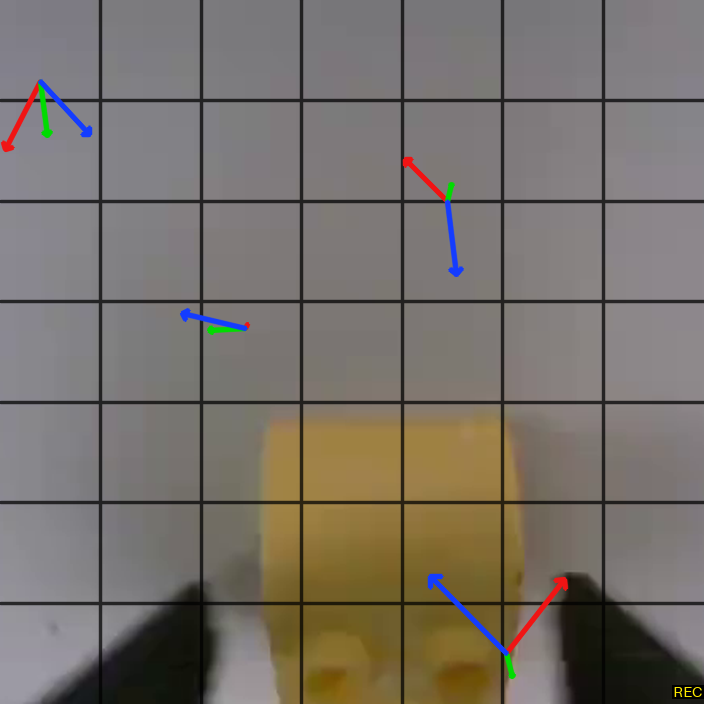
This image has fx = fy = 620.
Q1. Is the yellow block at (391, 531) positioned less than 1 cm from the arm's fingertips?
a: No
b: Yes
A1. a

